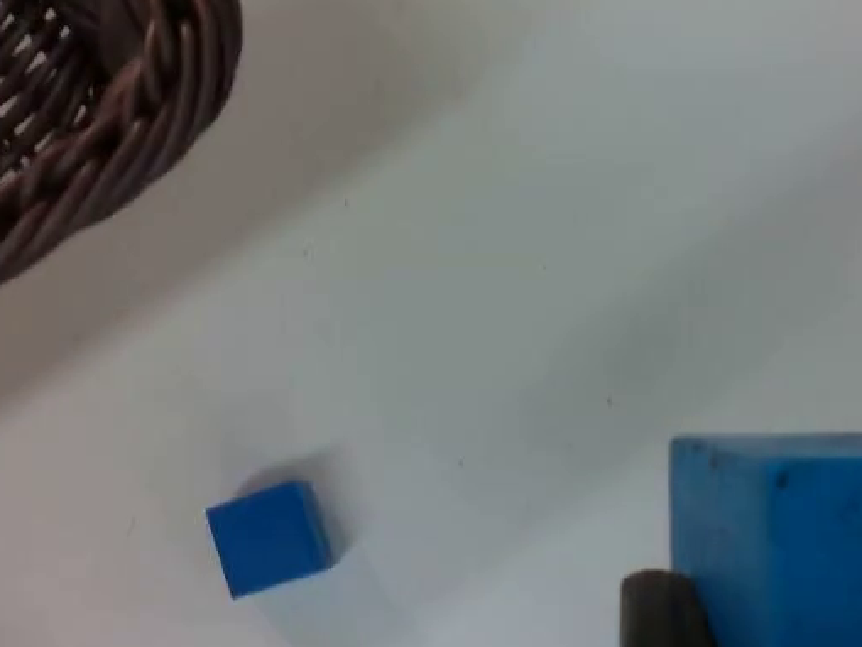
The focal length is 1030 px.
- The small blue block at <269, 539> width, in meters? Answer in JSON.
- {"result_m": 0.032}
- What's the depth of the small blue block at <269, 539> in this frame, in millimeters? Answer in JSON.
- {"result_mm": 311}
